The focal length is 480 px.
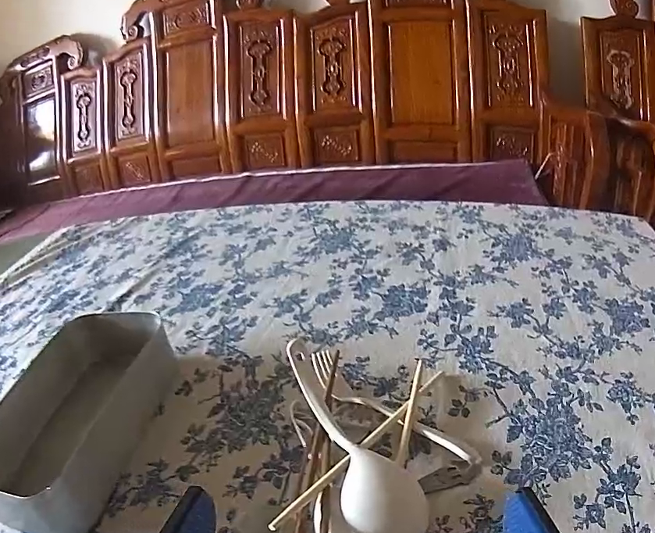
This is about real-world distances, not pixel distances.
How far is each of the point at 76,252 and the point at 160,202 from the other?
22.19 inches

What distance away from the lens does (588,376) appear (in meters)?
0.35

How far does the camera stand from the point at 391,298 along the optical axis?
482 mm

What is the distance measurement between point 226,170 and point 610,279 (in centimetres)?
121.2

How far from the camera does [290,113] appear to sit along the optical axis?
4.481 ft

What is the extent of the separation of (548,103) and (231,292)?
0.94 meters

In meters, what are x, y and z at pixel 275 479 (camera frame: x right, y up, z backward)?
(-0.036, -0.141, -0.299)

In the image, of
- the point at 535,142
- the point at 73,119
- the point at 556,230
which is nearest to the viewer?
the point at 556,230

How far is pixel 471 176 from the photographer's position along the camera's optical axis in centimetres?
113.6

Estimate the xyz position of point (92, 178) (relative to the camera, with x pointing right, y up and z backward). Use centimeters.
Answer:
(-85.2, 35.8, -160.4)

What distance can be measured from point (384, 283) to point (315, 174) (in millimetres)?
823

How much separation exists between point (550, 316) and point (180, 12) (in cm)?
146.1

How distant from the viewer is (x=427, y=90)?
1.25 m

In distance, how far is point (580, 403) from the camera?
32.2cm

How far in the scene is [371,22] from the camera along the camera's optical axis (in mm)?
1244

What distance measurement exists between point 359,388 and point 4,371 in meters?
0.42

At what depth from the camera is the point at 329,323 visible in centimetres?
45.6

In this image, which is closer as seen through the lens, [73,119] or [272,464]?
[272,464]

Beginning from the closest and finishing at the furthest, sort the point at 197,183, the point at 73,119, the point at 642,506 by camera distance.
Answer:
the point at 642,506, the point at 197,183, the point at 73,119

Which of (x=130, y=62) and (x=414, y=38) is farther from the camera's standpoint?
(x=130, y=62)

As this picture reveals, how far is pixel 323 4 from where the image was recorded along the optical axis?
1.30m

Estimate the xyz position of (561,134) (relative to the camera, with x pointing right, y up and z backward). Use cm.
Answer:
(49.1, 31.0, -93.1)

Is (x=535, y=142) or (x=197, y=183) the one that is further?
(x=197, y=183)
